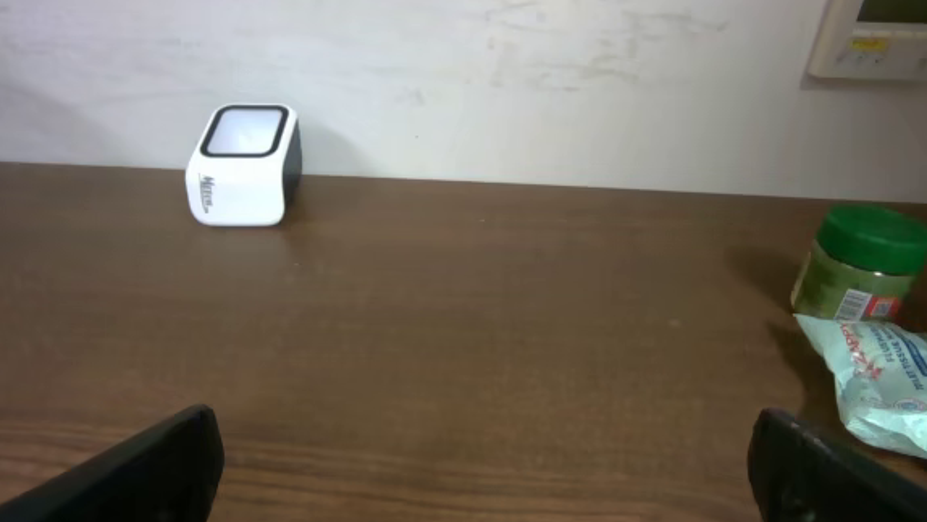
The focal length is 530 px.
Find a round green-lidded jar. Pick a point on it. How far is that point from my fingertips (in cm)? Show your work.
Where the fingertips would meet: at (479, 437), depth ≈ 9.5 cm
Round green-lidded jar: at (874, 244), depth ≈ 34.9 cm
Forward = object depth − fingertip depth = 34.9 − 9.5 = 25.4 cm
Right of the fingertips ≈ 26.5 cm
Down from the fingertips ≈ -3.5 cm
Straight-line distance = √(forward² + right² + down²) = √(25.4² + 26.5² + (-3.5)²) = 36.9 cm
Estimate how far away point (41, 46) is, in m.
0.58
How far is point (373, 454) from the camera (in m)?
0.29
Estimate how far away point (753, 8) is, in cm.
52.4
